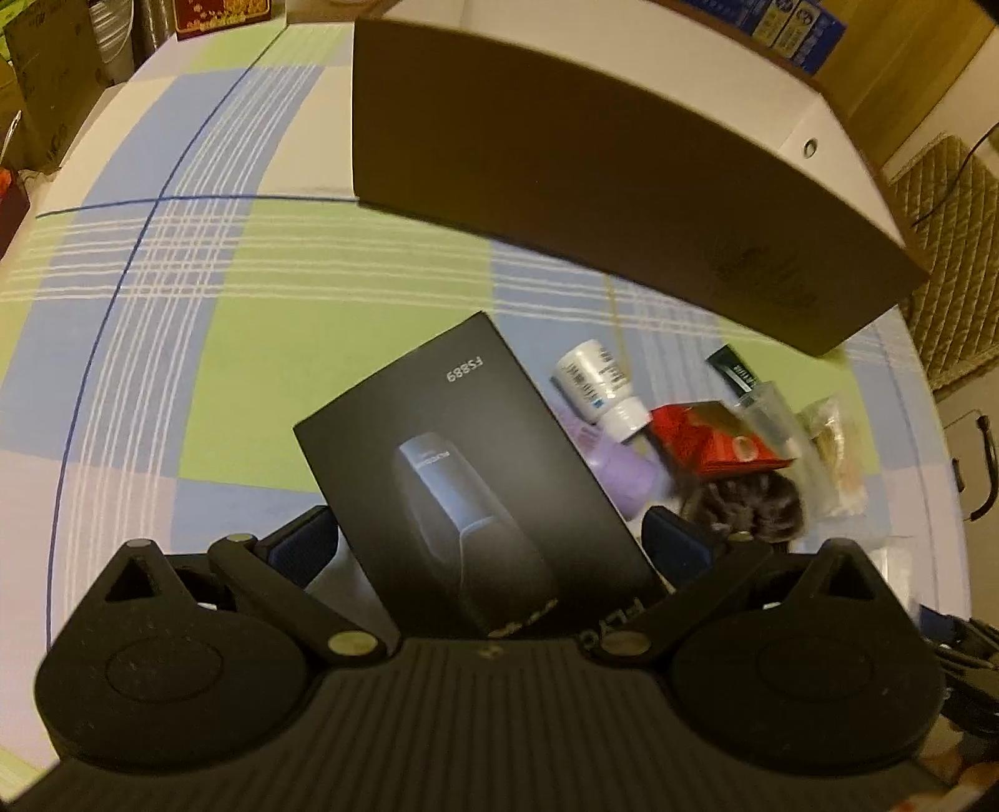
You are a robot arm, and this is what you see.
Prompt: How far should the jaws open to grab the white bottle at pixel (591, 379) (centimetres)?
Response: Close to 2.7 centimetres.

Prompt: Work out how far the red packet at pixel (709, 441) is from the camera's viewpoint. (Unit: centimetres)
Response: Somewhere near 18.0 centimetres.

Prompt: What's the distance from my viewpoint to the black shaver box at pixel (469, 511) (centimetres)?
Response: It's roughly 14.0 centimetres from the lens.

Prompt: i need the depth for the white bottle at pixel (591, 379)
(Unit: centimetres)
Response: It's 20.5 centimetres away.

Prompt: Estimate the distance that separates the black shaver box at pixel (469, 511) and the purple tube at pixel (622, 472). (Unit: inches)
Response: That's roughly 2.9 inches.

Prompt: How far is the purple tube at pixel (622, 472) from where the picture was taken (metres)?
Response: Estimated at 0.183 metres.

